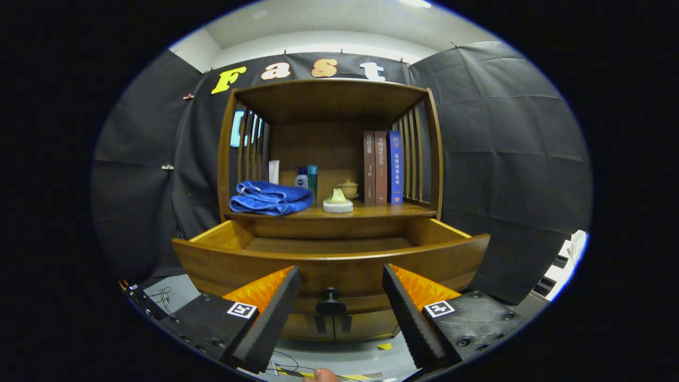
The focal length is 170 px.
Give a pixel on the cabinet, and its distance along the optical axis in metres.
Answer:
(329,132), 0.682 metres

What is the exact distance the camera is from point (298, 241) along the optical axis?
1.498ft

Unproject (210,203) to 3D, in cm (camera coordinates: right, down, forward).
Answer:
(-94.3, 4.4, 96.8)

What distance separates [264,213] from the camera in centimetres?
36.2

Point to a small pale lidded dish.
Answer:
(348, 189)

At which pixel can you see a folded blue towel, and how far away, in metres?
(270,197), 0.389 metres

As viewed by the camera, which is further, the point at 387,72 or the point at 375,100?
the point at 387,72

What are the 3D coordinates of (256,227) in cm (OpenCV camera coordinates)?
(-26.0, 10.0, 46.5)

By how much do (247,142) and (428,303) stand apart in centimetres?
60.6

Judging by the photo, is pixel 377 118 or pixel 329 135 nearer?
pixel 377 118

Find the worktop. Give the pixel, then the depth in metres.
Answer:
[372, 211], 0.435 metres

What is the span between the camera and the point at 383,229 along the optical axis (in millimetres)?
489

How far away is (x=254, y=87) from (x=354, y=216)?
1.549ft

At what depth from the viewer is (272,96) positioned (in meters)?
0.396

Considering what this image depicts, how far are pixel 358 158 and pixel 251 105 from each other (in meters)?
0.479

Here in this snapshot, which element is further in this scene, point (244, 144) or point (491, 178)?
point (491, 178)

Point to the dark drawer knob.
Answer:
[331, 295]

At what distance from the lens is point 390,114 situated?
0.564 metres

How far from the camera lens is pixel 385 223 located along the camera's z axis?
0.486 metres

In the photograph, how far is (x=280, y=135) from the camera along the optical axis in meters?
0.670

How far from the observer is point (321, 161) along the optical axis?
696 millimetres

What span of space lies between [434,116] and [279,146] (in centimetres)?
59.9
